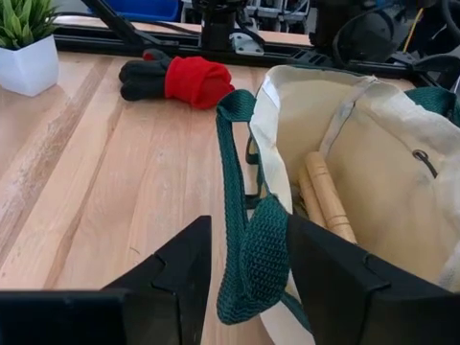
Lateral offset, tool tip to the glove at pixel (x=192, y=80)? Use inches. 1.9 inches left
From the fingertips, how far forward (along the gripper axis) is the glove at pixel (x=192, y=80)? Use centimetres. 32.5 centimetres
